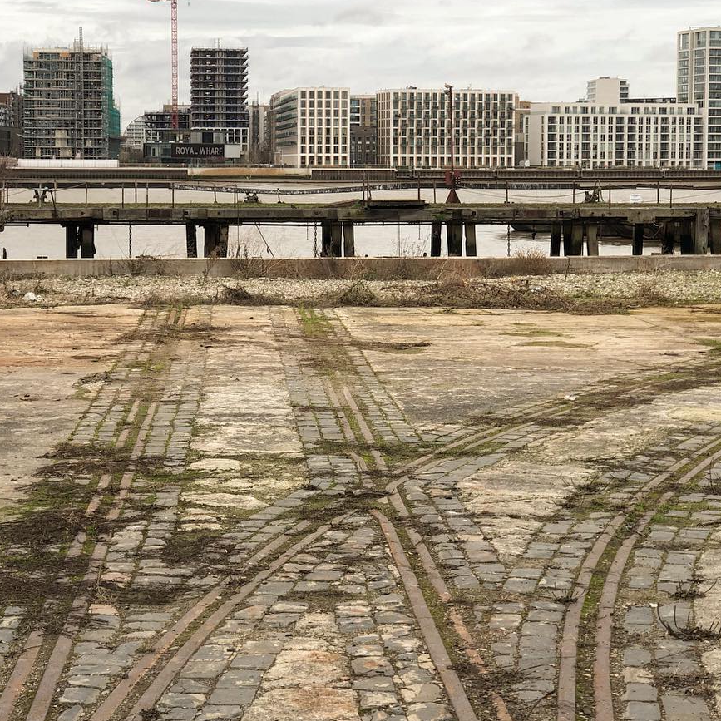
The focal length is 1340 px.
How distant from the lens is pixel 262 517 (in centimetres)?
854

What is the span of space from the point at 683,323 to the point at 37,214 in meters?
28.2

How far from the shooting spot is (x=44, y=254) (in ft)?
248

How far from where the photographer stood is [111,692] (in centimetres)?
552

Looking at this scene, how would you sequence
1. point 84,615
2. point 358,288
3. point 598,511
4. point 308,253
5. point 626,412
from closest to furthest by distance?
point 84,615 → point 598,511 → point 626,412 → point 358,288 → point 308,253

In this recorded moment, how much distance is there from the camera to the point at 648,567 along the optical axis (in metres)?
7.37

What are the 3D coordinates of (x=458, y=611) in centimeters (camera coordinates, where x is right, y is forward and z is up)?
(48, 658, -124)

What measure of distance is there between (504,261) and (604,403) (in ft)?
54.6

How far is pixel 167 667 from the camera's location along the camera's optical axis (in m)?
5.79

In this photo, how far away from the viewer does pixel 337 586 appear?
6.99 meters

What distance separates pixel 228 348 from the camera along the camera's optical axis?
17933 millimetres

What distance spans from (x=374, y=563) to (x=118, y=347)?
11.3m

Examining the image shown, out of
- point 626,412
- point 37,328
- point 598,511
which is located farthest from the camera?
point 37,328

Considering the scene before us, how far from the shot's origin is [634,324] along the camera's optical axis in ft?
71.7

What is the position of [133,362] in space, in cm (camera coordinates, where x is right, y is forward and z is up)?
(-279, 1650, -3)

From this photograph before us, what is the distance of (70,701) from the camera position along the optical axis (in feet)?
17.8

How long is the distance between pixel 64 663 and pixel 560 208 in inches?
1695

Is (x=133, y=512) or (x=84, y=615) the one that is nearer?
(x=84, y=615)

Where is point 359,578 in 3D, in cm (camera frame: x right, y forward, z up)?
(0, 715, -117)

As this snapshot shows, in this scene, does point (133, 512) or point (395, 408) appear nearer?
point (133, 512)

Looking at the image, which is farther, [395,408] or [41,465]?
[395,408]

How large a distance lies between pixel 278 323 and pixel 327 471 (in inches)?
457

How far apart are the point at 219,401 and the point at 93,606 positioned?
6786mm
